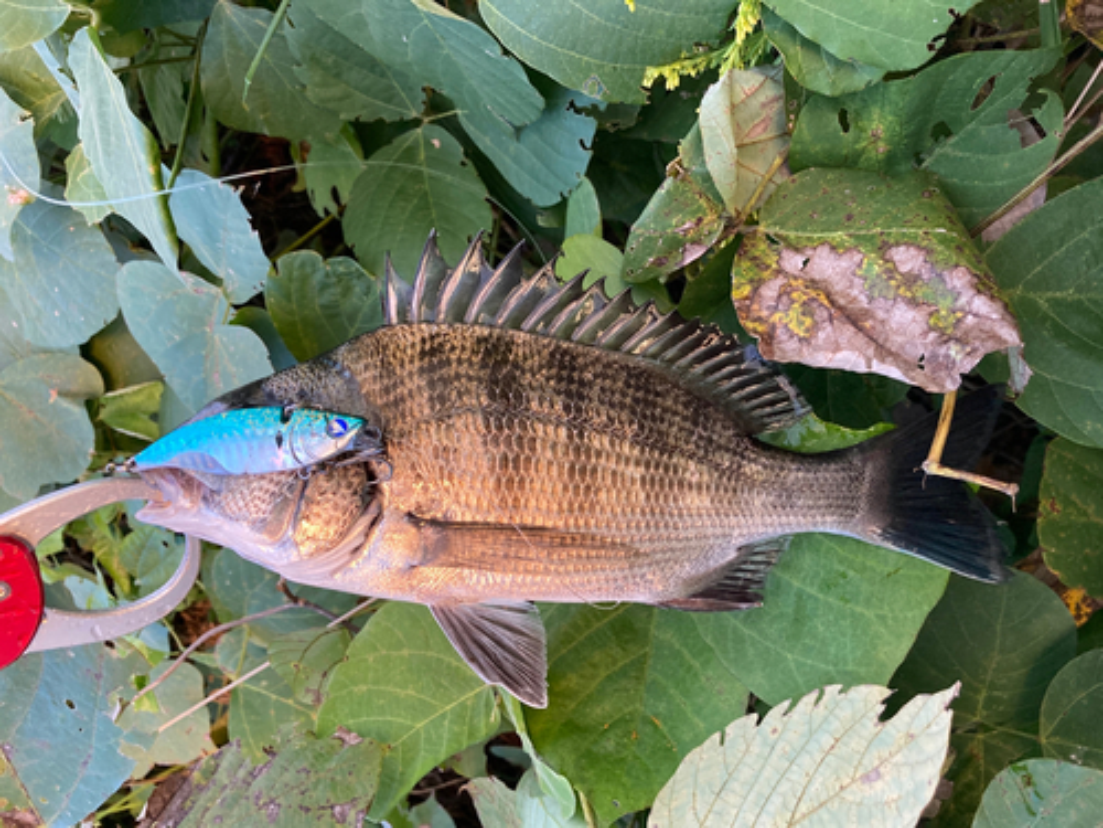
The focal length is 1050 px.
Prompt: How far does the fishing lure at (256, 442) lie from the point of view of this shot? Reply in plain English.
Response: Approximately 342 millimeters.

Prompt: Using depth, how far is the green leaf at (870, 281) from the spot at pixel (464, 506)? Reply in plain English.
Response: My estimate is 162 millimeters.

Prompt: What's the straight distance from the spot at pixel (691, 190) over to the spot at pixel (934, 3)? Reply in plain English.
Response: Somewhere around 102 millimeters.

Prompt: How long would a straight line from the spot at pixel (826, 323) to the fishing lure at (256, 442) be? Reply in plain English.
Response: My estimate is 200 millimeters.

Prompt: From the camera, how far is the green leaf at (870, 281)? Reply in plain English.
Response: Approximately 366 millimeters.

Prompt: What's the depth of the spot at pixel (934, 3) in this frame? Reply in plain English.
Response: It's 345 millimeters away.

